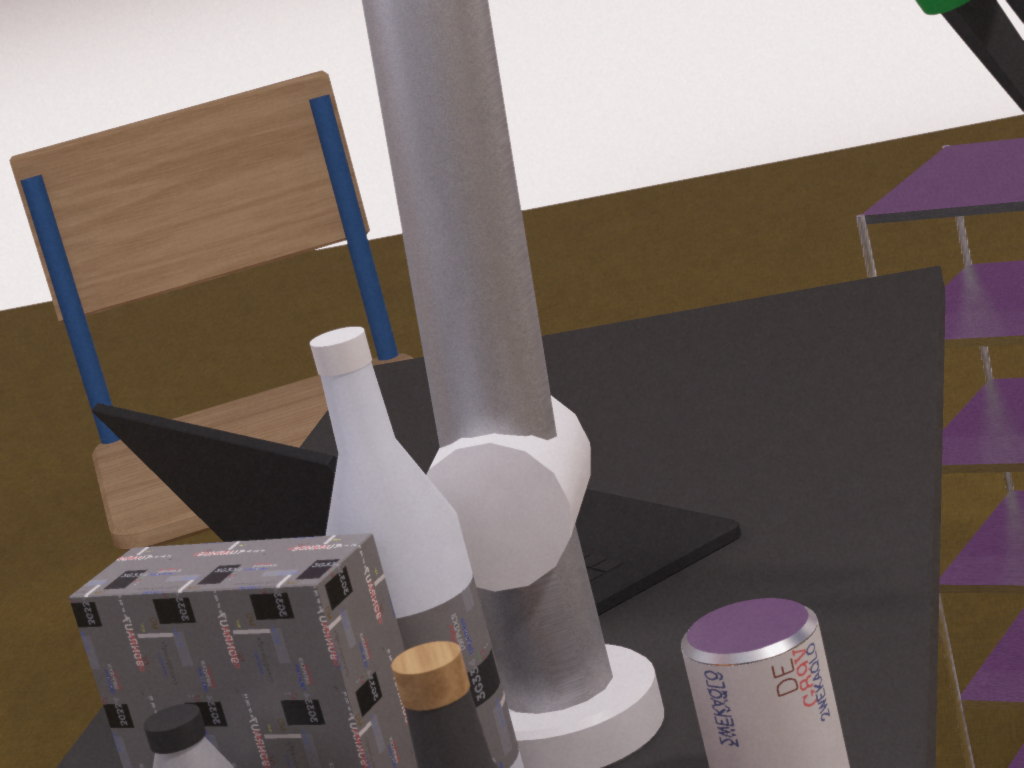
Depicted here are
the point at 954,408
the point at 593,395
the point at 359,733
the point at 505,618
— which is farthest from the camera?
the point at 954,408

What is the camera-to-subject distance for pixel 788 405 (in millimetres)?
1870

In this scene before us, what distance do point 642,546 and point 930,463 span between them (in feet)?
0.751

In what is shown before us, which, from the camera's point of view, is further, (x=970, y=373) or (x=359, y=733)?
(x=970, y=373)

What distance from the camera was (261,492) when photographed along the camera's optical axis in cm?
155.1

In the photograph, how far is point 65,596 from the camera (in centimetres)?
383.6

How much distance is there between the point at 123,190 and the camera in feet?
9.490

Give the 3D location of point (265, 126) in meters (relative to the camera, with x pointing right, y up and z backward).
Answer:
(-0.317, 0.331, -2.917)

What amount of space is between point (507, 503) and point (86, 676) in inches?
90.75

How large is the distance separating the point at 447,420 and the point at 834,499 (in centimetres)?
44.9

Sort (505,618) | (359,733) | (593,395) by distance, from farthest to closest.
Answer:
1. (593,395)
2. (505,618)
3. (359,733)

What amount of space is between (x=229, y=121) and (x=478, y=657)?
1.758 m

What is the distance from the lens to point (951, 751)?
2599mm

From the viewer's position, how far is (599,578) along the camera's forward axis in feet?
5.184

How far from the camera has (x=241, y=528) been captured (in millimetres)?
1669

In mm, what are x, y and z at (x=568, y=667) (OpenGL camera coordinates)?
(33, -167, -1334)

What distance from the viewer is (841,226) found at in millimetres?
4916

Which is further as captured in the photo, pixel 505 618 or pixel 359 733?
pixel 505 618

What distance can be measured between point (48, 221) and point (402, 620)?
175.6 centimetres

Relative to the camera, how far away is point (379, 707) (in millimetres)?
1195

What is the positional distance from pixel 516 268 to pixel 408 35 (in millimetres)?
146

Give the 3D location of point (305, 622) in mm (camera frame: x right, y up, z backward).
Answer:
(-106, -122, -1162)
